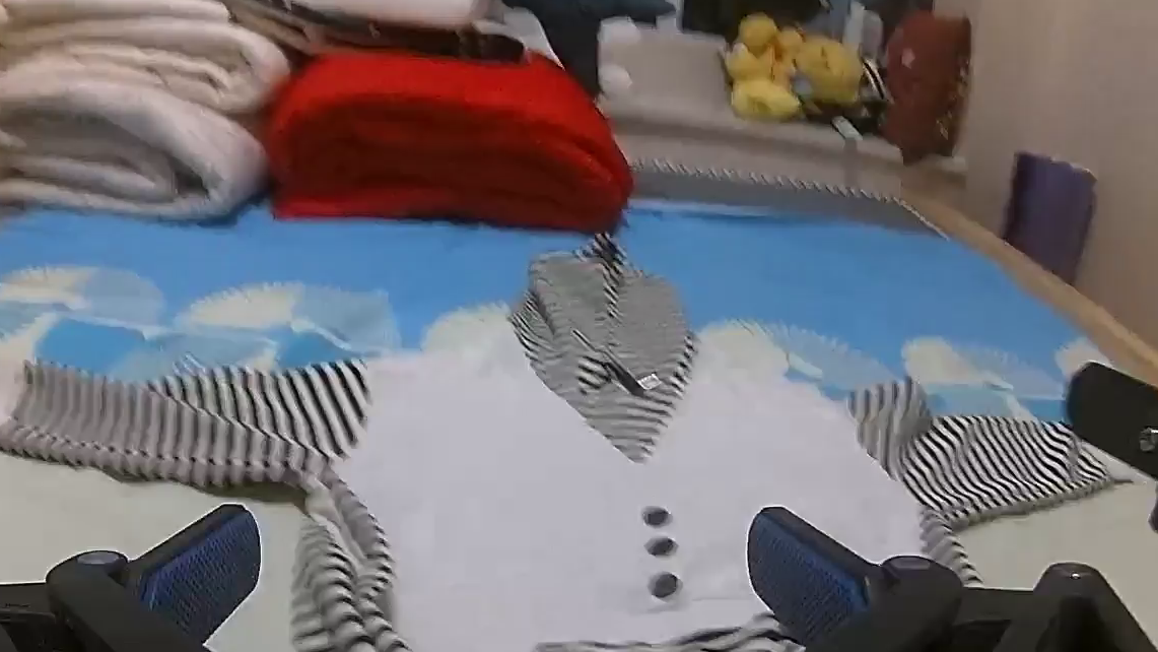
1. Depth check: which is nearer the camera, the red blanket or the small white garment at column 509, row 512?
the small white garment
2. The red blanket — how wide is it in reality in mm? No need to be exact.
roughly 254 mm
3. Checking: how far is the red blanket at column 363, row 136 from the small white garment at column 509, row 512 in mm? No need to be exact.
roughly 746 mm
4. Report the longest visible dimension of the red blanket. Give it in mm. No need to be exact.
roughly 558 mm
